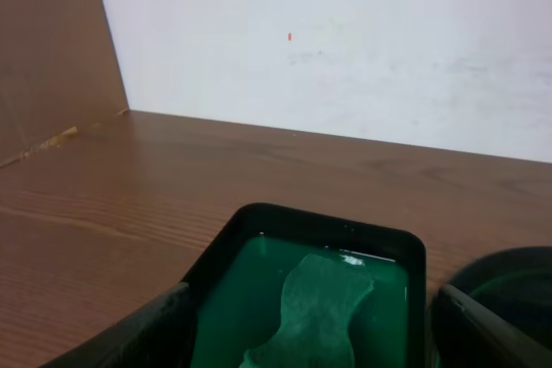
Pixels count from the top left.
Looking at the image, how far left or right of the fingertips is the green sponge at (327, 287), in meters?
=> The left/right displacement of the green sponge at (327, 287) relative to the tool tip is 0.011 meters right.
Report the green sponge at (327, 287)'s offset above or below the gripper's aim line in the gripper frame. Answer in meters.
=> The TCP, moving up or down in the gripper frame to center on the green sponge at (327, 287), needs to go 0.125 meters down.
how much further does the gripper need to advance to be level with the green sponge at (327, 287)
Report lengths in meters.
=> Along the tool axis, the green sponge at (327, 287) sits beyond the tool tip by 0.138 meters.
